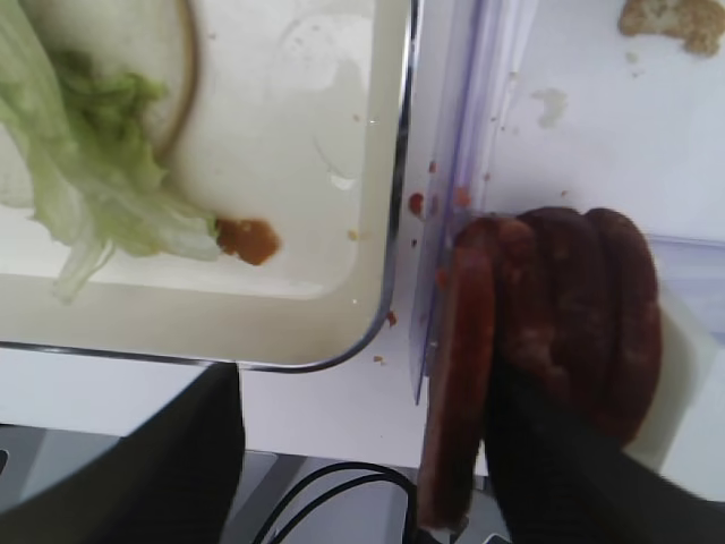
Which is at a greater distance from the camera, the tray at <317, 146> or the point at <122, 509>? The tray at <317, 146>.
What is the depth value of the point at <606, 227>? 12.8 cm.
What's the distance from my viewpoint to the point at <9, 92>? 10.8 cm.
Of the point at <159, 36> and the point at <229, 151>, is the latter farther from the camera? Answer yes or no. Yes.
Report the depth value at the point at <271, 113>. 15.2 cm.
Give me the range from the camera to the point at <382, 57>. 14.4 cm.
